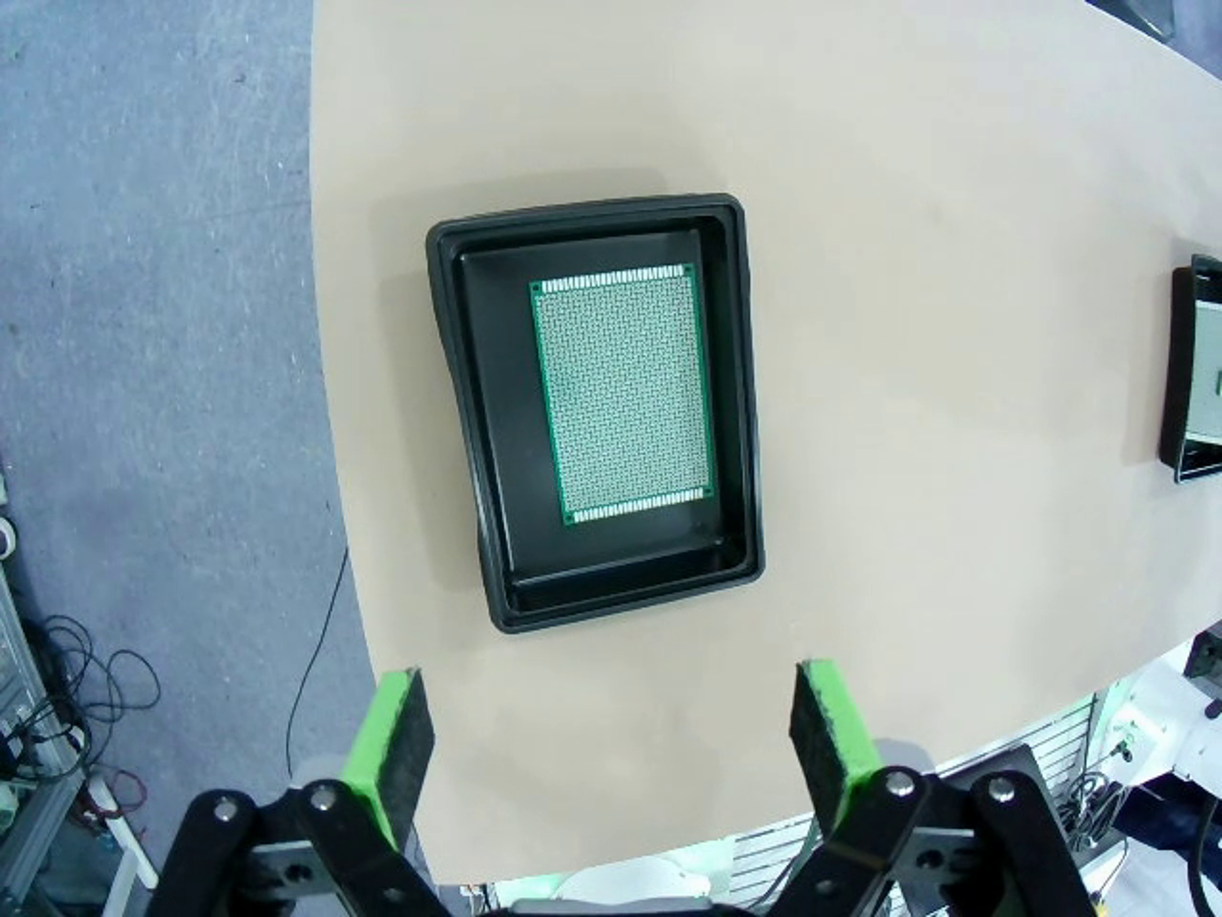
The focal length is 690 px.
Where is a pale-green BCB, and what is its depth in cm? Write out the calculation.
Position in the image: (625, 396)
Edge pixels: (611, 271), (641, 510)
Span in the image = sqrt((641 - 611)^2 + (510 - 271)^2) = 241 px
Physical span ≈ 11.9 cm
Depth = focal length * physical span / span in the image = 690 * 11.9 / 241 = 34.1 cm
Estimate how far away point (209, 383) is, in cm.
105.8
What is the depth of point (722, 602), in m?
0.38
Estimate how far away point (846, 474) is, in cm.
37.7
